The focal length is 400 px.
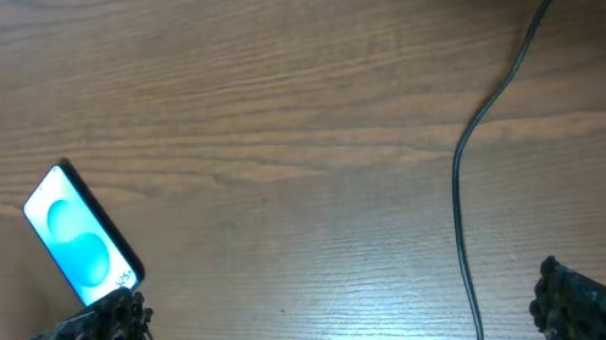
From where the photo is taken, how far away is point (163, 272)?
38.0cm

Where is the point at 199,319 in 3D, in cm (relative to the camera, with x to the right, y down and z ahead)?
(-9.4, 13.7, 36.6)

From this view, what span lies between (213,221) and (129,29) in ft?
0.69

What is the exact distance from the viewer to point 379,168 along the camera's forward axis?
312 mm

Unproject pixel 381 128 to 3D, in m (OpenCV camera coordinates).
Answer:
(0.062, -0.033, 0.312)

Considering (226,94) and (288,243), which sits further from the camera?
(226,94)

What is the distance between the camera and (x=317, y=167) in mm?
330

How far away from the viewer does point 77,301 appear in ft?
1.36

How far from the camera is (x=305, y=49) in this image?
1.102ft

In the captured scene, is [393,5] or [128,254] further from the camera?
[128,254]

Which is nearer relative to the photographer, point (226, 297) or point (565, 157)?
point (565, 157)

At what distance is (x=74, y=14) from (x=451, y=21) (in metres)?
0.38

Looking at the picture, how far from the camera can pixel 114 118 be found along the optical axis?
405 mm

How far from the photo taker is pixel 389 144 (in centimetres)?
31.0

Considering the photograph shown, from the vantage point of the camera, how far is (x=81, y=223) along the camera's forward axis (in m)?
0.41

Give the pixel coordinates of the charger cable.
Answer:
[456, 198]

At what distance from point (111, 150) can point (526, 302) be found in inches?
15.41

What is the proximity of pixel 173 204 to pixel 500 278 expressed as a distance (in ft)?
0.94
